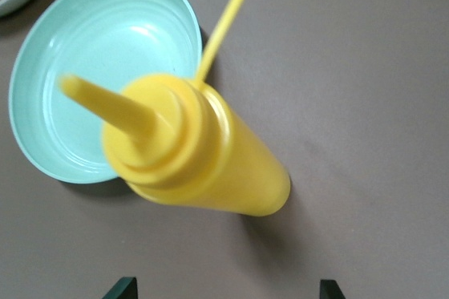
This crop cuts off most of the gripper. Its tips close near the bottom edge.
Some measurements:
- three-part fingertip move to the yellow squeeze bottle: Left: 13 millimetres, up: 77 millimetres, back: 62 millimetres.
- sideways offset of the mint-green plate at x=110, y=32 from fingertips: Left: 128 millimetres.
- in-hand camera vertical offset from the gripper's centerline to the mint-green plate: Up: 182 millimetres.
